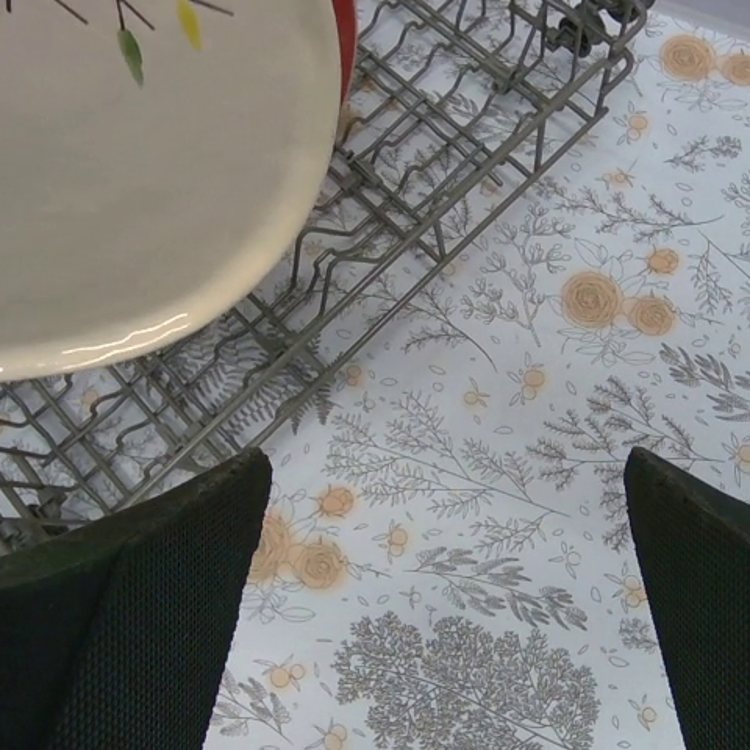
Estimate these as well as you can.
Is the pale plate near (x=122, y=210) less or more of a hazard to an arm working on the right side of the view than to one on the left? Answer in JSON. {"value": "less"}
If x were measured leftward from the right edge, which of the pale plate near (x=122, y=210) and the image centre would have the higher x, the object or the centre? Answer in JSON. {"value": "the object"}
